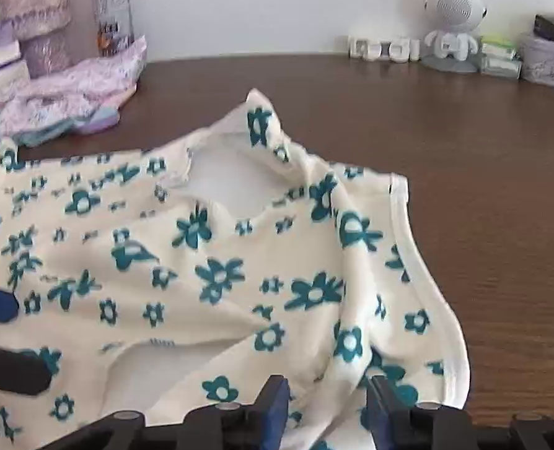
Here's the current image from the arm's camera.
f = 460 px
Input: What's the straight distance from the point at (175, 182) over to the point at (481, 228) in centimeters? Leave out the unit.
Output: 21.5
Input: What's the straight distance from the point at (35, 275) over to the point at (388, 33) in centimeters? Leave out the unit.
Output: 60.4
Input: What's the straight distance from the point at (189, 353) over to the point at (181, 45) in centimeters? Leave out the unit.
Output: 65.6
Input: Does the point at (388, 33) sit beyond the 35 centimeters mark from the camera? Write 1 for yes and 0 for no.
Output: 1
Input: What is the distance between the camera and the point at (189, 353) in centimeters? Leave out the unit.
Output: 20.8
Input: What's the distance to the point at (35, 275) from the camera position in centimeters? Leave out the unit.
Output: 26.5
